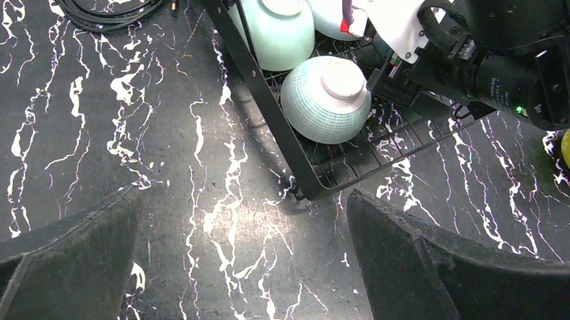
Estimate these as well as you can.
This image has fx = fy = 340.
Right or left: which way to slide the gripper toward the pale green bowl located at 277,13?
Right
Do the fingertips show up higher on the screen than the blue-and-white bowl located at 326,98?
Nope
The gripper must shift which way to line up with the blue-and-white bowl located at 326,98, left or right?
Right
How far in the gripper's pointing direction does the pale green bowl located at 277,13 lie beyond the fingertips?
0.280 m
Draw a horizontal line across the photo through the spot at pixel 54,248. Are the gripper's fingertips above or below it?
Above
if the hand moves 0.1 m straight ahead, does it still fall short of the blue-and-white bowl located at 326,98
Yep
